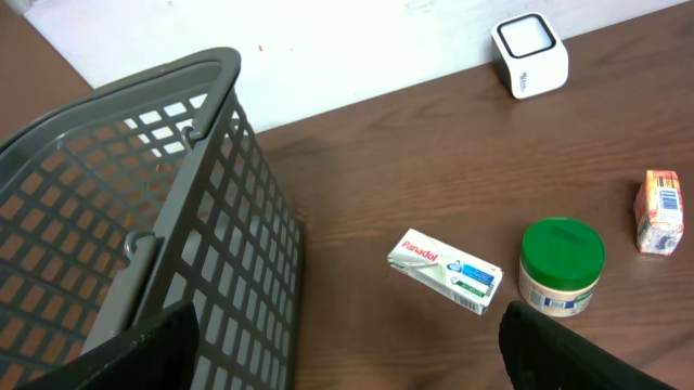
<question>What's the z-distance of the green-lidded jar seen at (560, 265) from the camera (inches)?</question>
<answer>11.9 inches.</answer>
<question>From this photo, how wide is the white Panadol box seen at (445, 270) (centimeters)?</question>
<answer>5.4 centimeters.</answer>
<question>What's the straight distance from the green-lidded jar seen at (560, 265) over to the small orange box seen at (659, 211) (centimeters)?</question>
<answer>13.3 centimeters.</answer>
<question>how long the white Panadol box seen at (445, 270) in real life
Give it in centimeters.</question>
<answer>12.3 centimeters.</answer>
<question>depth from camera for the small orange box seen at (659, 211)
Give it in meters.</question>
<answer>0.338 meters.</answer>
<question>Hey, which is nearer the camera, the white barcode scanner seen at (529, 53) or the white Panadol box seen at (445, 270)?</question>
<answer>The white Panadol box.</answer>
